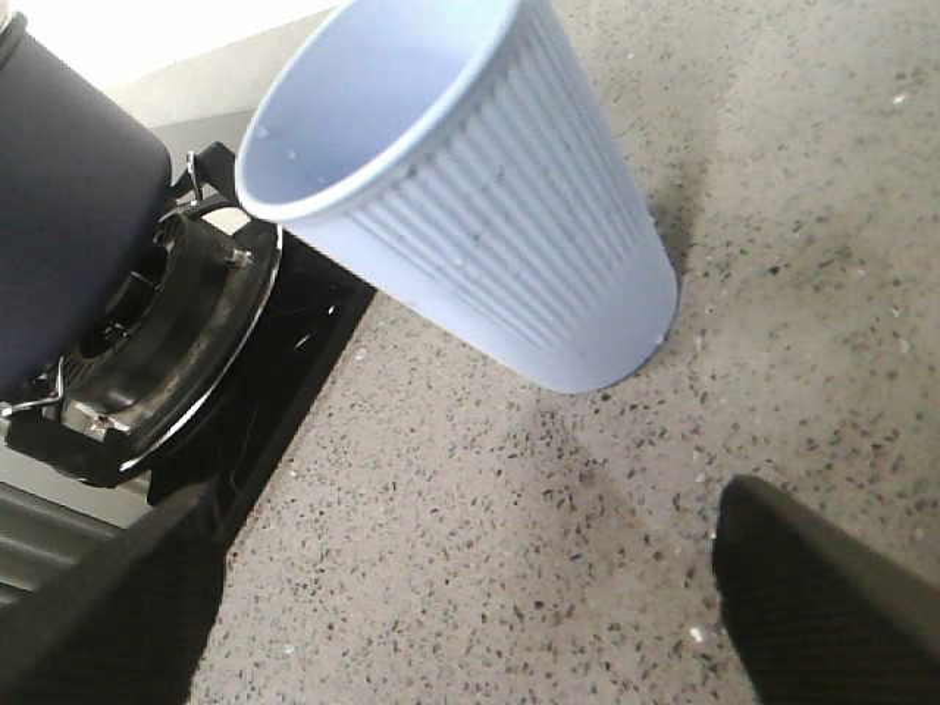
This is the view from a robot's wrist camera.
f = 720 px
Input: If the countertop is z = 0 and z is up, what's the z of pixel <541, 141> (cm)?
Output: ~9.0 centimeters
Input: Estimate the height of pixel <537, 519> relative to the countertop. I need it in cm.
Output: ~0.0 centimeters
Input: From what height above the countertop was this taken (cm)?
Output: ~16.7 centimeters
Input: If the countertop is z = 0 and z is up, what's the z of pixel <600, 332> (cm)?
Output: ~2.8 centimeters
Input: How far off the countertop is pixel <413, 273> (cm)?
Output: ~8.4 centimeters
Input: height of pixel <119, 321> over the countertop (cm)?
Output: ~4.8 centimeters
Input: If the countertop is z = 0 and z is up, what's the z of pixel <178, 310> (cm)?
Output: ~3.5 centimeters
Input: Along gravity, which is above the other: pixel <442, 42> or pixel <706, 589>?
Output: Pixel <442, 42>
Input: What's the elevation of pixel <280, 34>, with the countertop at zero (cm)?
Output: ~1.8 centimeters
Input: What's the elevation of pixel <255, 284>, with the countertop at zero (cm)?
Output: ~2.0 centimeters
